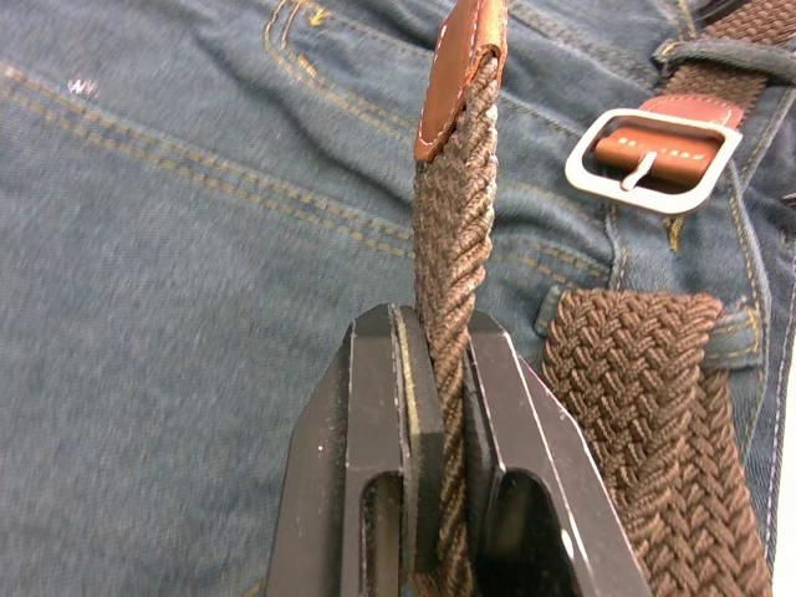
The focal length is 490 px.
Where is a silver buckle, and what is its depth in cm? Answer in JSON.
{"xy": [669, 204], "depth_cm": 12.6}
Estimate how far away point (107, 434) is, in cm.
11.1
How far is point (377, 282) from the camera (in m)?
0.137
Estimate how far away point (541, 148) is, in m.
0.162
